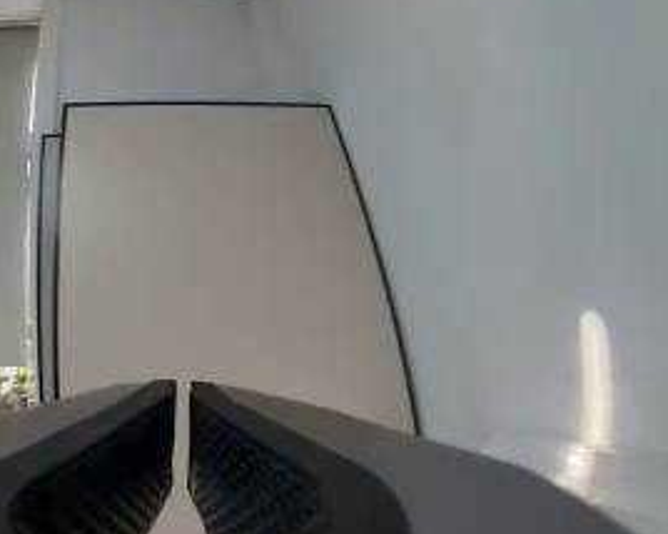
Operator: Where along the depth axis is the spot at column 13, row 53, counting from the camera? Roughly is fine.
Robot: 116 cm
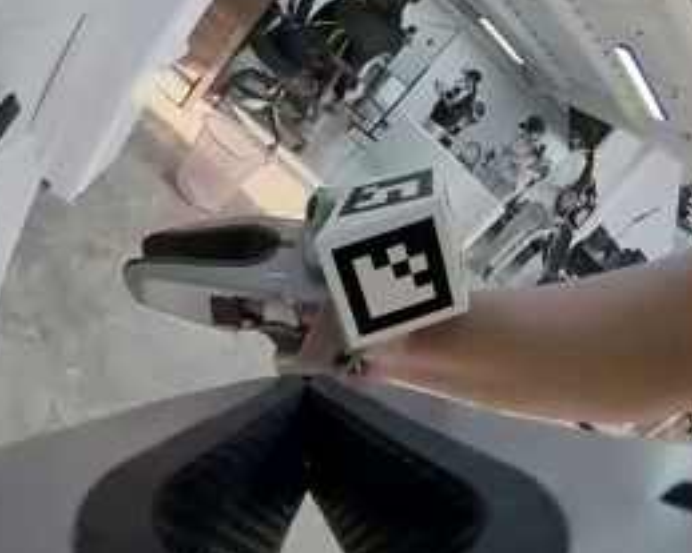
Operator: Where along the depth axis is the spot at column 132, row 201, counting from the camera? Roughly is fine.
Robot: 108 cm
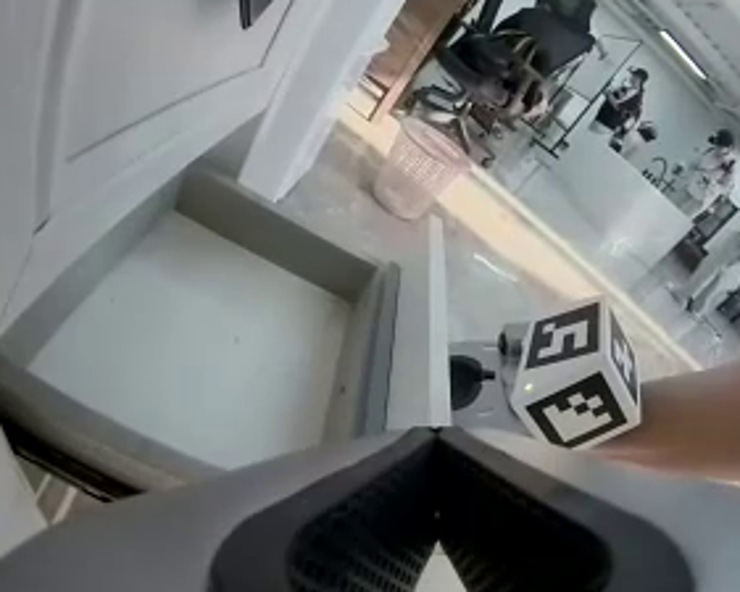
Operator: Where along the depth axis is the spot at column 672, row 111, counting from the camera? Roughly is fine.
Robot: 465 cm
